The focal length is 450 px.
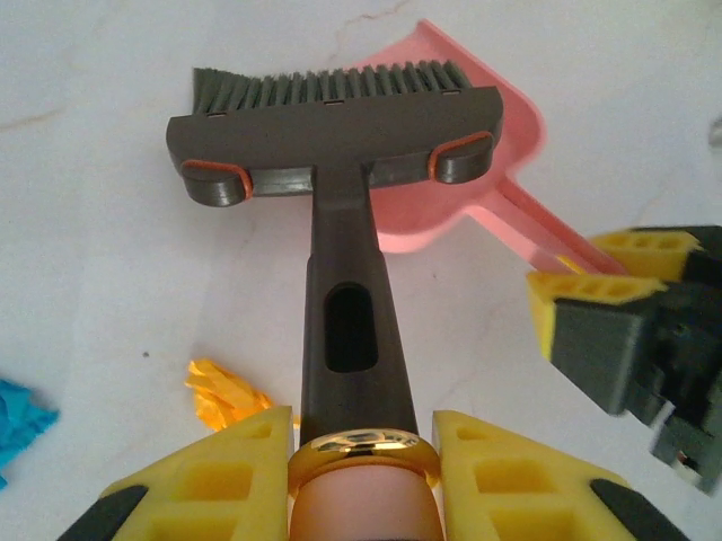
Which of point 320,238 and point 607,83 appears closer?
point 320,238

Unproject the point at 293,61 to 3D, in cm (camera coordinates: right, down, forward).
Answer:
(-4.0, -12.4, 26.2)

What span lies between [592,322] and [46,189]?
0.248 m

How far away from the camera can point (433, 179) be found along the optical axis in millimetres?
174

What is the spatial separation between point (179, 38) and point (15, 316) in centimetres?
16.3

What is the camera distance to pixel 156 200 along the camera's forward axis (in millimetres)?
225

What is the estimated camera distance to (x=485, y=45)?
32.0cm

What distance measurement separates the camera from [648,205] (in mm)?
366

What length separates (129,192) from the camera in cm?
22.1

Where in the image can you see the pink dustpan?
[451,192]

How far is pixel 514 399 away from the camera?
0.294 metres

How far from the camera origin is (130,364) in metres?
0.212

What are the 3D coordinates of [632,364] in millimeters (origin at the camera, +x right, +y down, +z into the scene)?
(102, 36, 165)

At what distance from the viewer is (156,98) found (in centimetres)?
23.1

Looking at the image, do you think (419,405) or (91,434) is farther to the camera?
(419,405)

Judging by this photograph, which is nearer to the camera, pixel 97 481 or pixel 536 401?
pixel 97 481

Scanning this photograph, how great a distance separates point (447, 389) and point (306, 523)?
21.5 centimetres

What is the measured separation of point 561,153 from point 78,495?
0.365 meters

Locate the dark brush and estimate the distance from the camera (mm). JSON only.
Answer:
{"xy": [333, 140], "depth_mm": 177}
